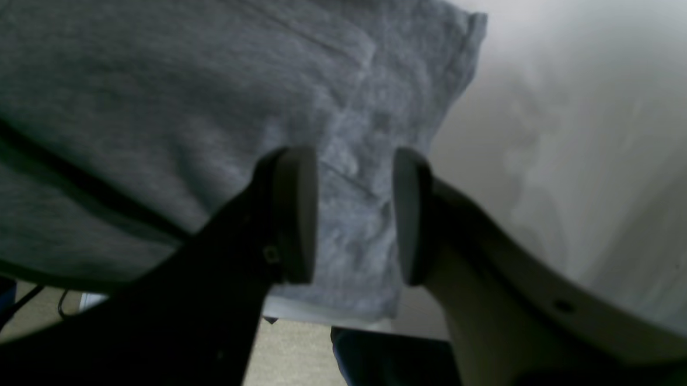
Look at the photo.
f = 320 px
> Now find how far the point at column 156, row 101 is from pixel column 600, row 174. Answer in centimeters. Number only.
35.1
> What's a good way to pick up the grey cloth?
Pinch an edge or fold gently.
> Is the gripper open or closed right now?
Open, with a gap between its fingers.
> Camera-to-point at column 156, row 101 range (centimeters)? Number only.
16.3
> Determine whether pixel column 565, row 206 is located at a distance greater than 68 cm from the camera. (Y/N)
N
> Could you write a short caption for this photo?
A gripper hovers over a folded piece of grey fabric on a pale surface.
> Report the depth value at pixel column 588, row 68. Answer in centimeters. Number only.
25.5
